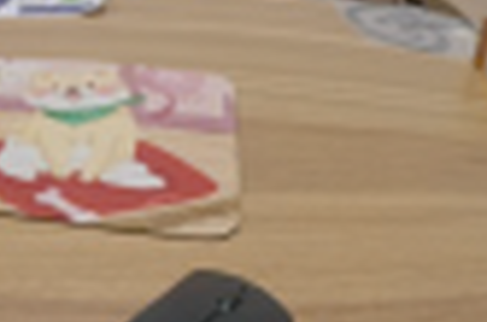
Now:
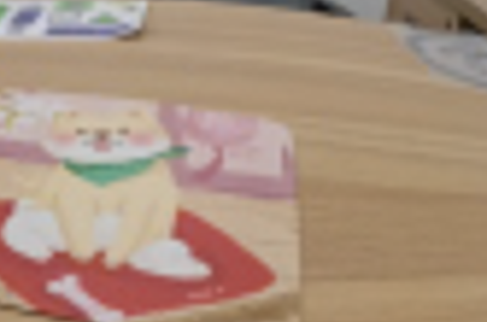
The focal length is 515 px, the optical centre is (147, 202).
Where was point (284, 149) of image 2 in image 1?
[226, 96]
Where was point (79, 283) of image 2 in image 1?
[60, 194]
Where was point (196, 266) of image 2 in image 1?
[153, 180]
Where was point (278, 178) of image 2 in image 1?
[221, 118]
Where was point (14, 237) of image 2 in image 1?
[5, 164]
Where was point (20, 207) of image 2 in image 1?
[8, 144]
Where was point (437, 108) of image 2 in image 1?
[366, 65]
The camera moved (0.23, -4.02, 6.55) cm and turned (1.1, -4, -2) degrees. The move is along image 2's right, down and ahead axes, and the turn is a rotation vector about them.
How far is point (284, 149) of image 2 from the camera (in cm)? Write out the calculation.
Same point in image 1: (226, 96)
Lens distortion: small
Corrected for the turn = (226, 96) rotated by (-1.1, 4, 2) degrees = (266, 108)
Parallax in y = 108 − 149 = -41 px
Pixels from centre = 108 − 202 = -94 px
Depth = (focal length × move down − pixels from centre × move ahead) ÷ parallax = (515 × (-4.02) − (-94) × 6.55) ÷ (-41) = (-2070.3 − (-615.7)) ÷ (-41) = -1454.6 ÷ (-41) = 35.5 cm
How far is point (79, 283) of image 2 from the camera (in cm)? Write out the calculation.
Same point in image 1: (60, 194)
Lens distortion: small
Corrected for the turn = (60, 194) rotated by (-1.1, 4, 2) degrees = (97, 202)
Parallax in y = 202 − 283 = -81 px
Pixels from centre = 202 − 202 = 0 px
Depth = (focal length × move down − pixels from centre × move ahead) ÷ parallax = (515 × (-4.02) − 0 × 6.55) ÷ (-81) = (-2070.3 − 0) ÷ (-81) = -2070.3 ÷ (-81) = 25.6 cm
